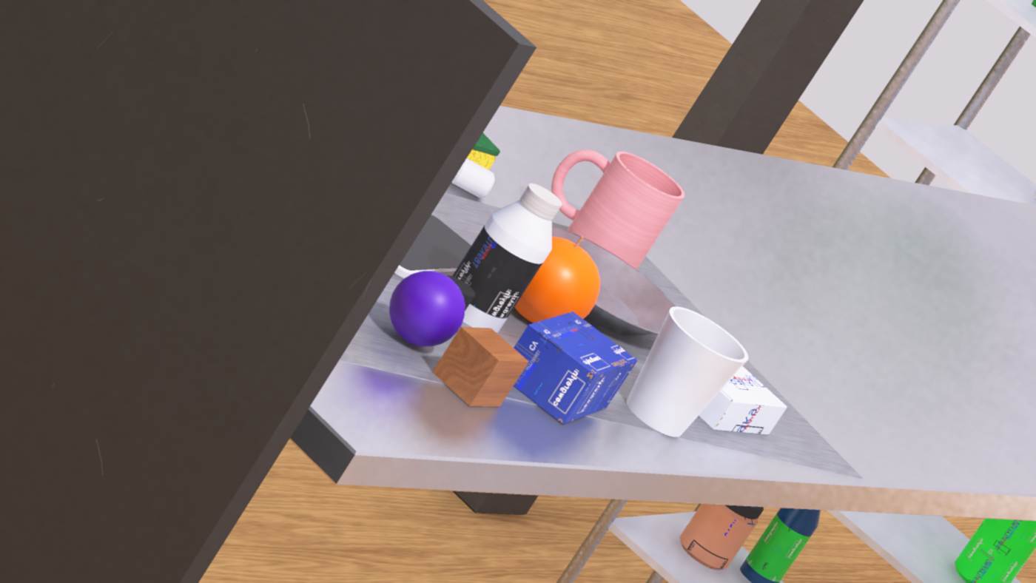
the mug at x=621, y=203/the surface at x=126, y=295 closer to camera: surface at x=126, y=295
the plug at x=474, y=179 to the cup at x=684, y=371 dist (centimeters): 36
the cup at x=684, y=371 depth from viewpoint (centimeters): 320
